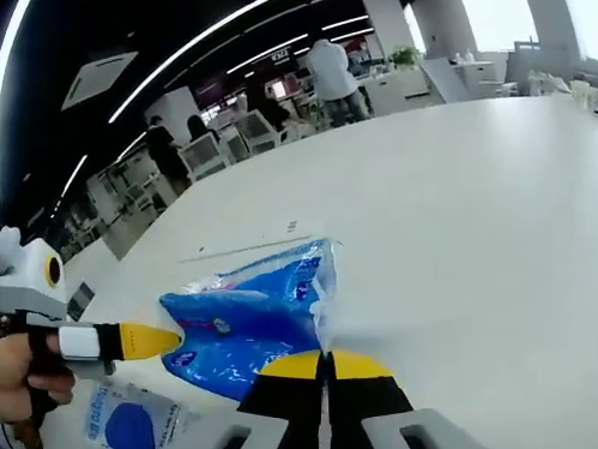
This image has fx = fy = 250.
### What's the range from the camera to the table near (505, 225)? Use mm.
206

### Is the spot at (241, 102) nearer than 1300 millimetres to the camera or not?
No.

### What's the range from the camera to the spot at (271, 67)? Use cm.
281.5

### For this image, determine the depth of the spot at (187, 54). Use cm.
378.7

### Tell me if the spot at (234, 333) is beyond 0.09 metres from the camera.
Yes.

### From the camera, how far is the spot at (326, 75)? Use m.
2.118

